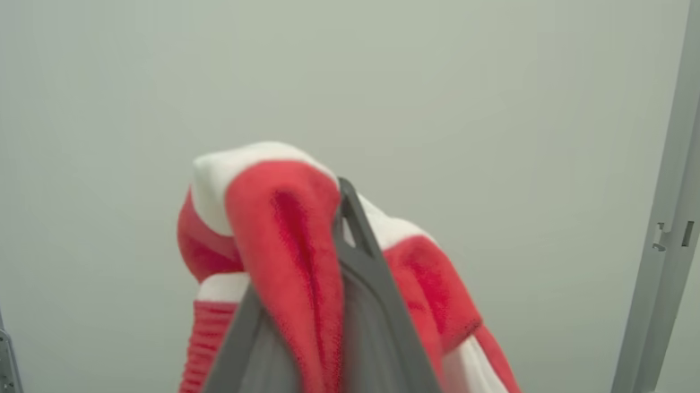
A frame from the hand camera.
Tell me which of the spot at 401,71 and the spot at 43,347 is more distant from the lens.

spot at 43,347

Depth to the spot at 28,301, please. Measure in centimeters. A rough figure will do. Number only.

68

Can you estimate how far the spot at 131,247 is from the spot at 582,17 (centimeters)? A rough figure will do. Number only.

67

